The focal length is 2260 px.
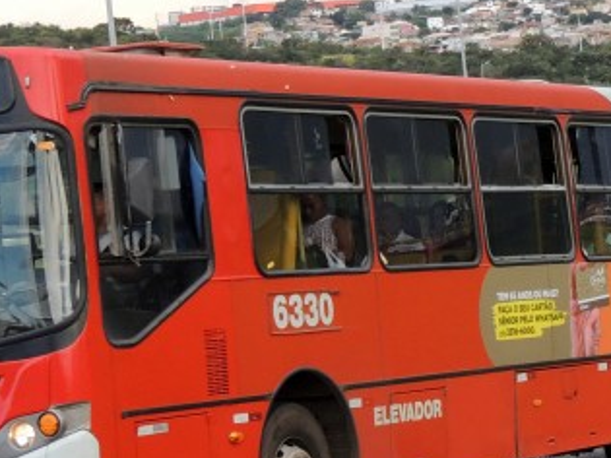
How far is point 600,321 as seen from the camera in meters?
16.9

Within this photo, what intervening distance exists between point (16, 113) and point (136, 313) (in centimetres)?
126

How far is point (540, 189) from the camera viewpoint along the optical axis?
53.8 feet

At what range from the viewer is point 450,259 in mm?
15144

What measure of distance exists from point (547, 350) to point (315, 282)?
3036 millimetres

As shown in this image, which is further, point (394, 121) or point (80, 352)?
point (394, 121)

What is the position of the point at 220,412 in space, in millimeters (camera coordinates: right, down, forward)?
(-477, 1023, 12622)

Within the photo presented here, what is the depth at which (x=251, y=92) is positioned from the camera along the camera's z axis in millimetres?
13433

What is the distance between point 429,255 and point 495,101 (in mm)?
1631

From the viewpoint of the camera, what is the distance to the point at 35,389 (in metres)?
11.4

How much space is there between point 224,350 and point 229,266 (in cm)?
50

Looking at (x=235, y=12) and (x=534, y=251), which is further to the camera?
(x=235, y=12)

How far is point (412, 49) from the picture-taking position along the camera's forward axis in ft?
247

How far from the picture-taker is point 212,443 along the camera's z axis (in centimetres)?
1251

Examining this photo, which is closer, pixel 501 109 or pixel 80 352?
pixel 80 352

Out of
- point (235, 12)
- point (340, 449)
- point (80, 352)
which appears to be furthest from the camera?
point (235, 12)

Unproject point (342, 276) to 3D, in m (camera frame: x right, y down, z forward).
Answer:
(0.23, 0.29, 13.88)

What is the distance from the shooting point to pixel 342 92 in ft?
46.9

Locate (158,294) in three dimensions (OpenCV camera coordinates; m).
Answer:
(-0.80, 0.35, 12.29)

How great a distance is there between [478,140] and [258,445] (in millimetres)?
3655

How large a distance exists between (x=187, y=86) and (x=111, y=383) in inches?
79.4

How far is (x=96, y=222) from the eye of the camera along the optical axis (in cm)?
1181

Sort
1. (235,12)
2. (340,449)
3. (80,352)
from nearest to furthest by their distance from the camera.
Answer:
1. (80,352)
2. (340,449)
3. (235,12)
